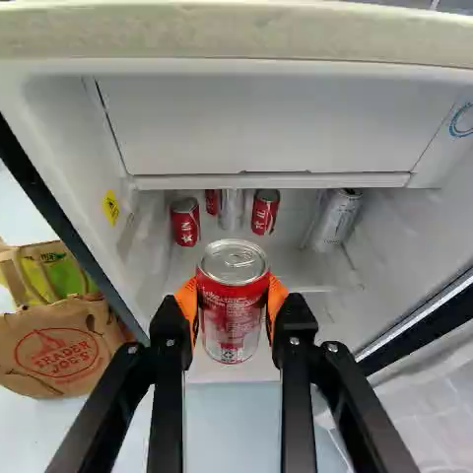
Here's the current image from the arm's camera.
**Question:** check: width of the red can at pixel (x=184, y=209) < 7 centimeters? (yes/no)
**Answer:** yes

